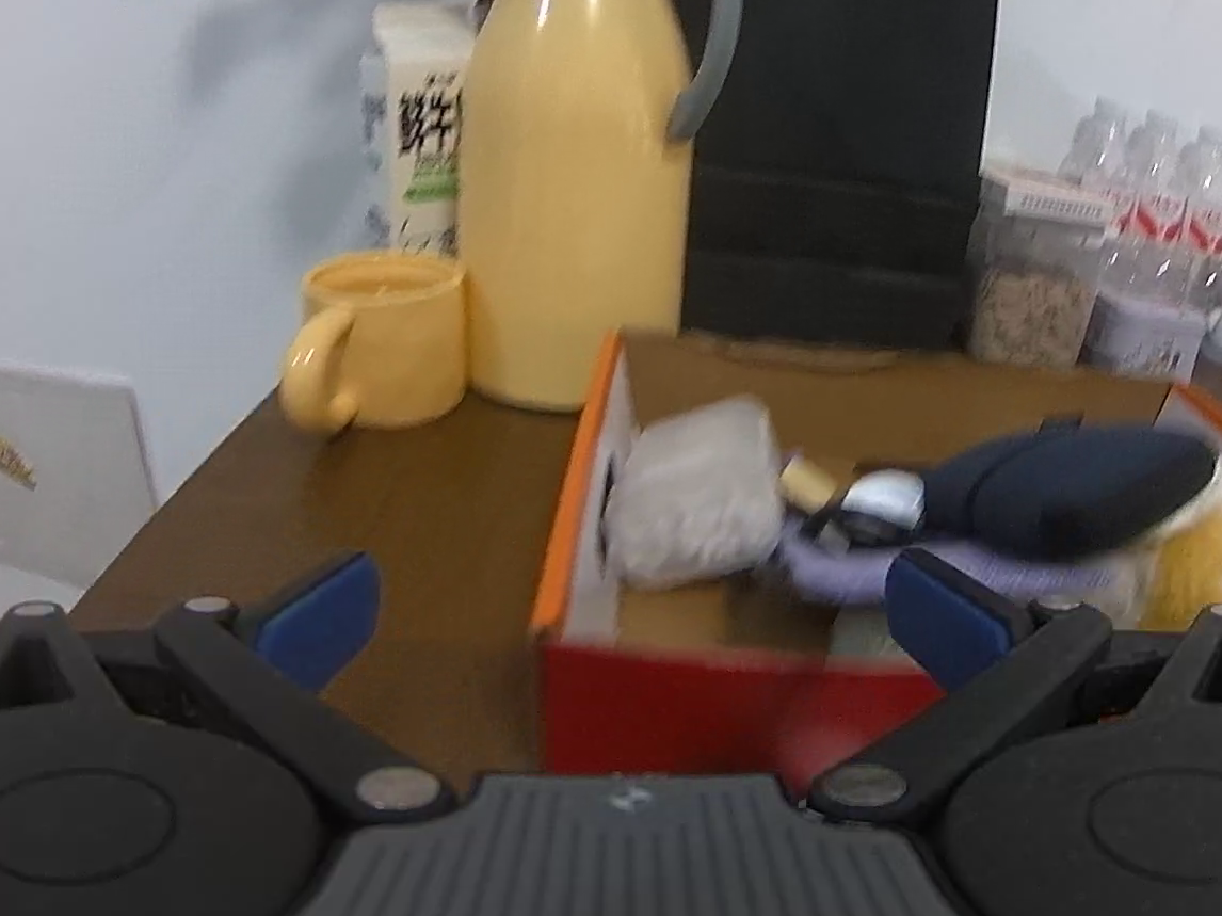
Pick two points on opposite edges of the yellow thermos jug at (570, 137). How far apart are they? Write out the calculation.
Actual size ~ 13.2 cm
Opposite edges: (462, 116), (691, 161)
Size in the image = sqrt((691 - 462)**2 + (161 - 116)**2) = 233 px
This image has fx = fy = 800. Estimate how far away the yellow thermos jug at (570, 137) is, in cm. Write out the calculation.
Depth = focal length * actual size / size in the image = 800 * 13.2 / 233 = 45.3 cm
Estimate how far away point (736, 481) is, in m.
0.301
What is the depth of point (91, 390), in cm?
77.8
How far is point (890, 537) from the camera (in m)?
0.265
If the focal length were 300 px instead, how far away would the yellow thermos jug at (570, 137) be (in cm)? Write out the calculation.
Depth = focal length * actual size / size in the image = 300 * 13.2 / 233 = 17.0 cm
